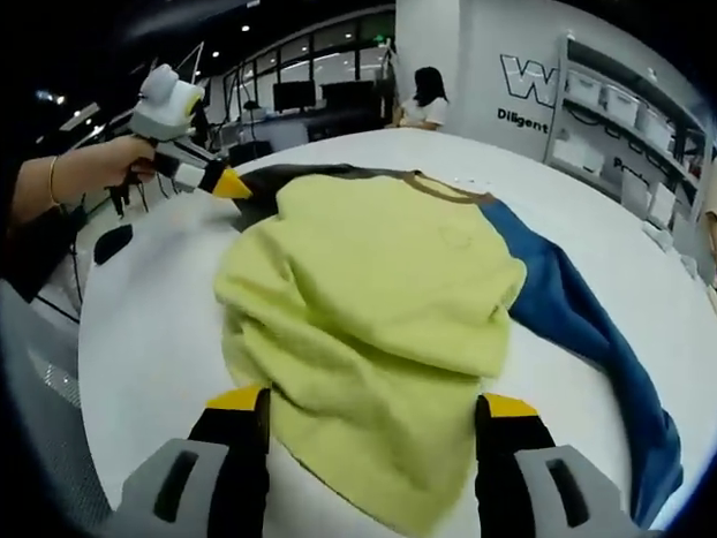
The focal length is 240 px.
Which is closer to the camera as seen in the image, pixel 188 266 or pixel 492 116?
pixel 188 266

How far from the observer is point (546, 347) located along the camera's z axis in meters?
0.13

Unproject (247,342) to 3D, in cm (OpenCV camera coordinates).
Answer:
(-6.6, 4.3, 12.9)

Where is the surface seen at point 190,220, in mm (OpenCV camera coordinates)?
(-247, -75, 293)

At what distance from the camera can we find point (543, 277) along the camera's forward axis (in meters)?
0.17

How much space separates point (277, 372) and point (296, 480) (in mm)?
59

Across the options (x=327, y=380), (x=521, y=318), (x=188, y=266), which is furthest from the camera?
(x=188, y=266)

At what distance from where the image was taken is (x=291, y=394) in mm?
108

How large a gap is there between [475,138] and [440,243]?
8.363 feet

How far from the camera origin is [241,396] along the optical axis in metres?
0.09

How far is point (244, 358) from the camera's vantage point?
12.9 cm

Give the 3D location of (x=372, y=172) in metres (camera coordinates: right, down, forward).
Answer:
(0.021, -0.149, 0.354)

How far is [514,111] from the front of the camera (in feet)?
5.35

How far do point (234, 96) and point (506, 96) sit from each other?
5.57 meters

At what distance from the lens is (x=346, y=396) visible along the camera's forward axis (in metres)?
0.11

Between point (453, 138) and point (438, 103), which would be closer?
point (453, 138)

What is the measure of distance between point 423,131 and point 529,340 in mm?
972

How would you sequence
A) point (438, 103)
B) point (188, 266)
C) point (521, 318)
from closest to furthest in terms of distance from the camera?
point (521, 318), point (188, 266), point (438, 103)

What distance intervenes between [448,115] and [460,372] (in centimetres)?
263.5

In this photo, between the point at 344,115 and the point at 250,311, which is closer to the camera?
the point at 250,311

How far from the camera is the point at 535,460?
0.04 m

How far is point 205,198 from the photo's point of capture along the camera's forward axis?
355mm

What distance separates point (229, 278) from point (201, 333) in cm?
5.1
